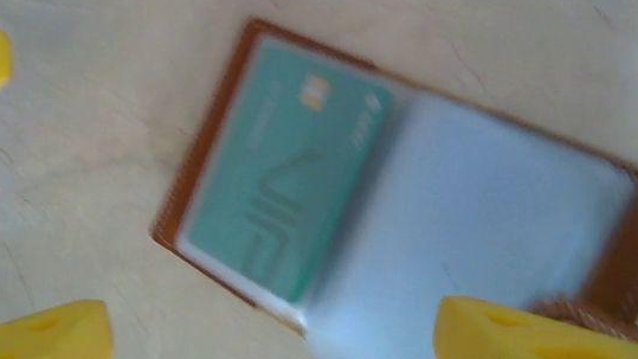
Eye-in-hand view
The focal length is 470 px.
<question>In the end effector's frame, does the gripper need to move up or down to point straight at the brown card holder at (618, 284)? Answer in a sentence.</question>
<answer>It's down in the gripper's frame.</answer>
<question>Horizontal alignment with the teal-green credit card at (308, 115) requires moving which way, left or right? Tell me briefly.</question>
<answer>Right.</answer>
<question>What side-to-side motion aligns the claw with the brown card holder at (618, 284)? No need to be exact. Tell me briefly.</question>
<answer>Roughly 0.10 m right.</answer>
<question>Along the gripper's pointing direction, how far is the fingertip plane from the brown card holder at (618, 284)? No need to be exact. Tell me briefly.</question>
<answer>Something like 0.03 m.</answer>
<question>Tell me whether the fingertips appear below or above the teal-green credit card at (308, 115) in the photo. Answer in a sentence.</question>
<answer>The fingertips appear below the teal-green credit card at (308, 115) in the photo.</answer>
